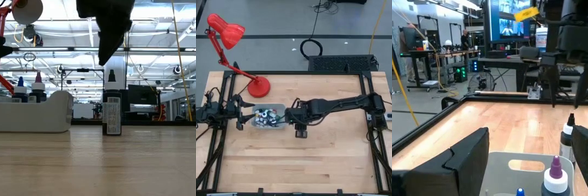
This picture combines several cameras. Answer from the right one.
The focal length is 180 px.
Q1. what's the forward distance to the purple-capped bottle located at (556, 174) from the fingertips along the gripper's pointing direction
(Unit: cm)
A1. 6.5

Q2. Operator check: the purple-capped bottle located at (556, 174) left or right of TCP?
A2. right

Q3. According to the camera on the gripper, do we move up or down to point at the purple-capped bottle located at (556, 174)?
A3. down

